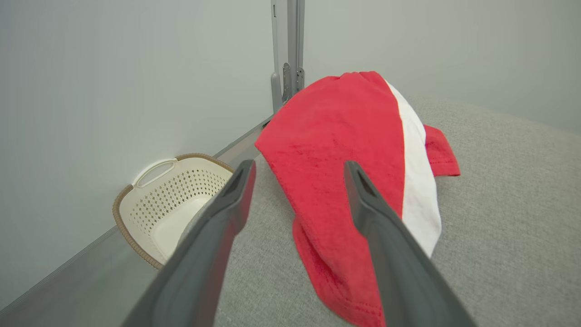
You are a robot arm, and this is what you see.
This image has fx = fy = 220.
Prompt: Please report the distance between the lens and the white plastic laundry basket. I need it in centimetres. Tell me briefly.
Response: That's 58.3 cm.

